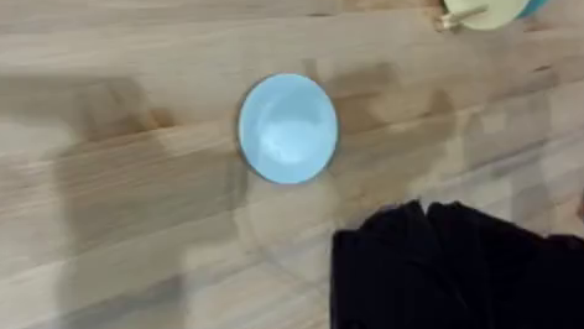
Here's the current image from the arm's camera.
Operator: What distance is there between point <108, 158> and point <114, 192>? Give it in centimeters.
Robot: 3.0cm
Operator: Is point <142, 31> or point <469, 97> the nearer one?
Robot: point <142, 31>
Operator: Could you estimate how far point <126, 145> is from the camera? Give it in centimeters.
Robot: 40.9cm
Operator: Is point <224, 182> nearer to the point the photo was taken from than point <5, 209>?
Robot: no
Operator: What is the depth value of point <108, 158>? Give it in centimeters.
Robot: 40.3cm
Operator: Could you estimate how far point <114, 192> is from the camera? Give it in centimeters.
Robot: 40.6cm
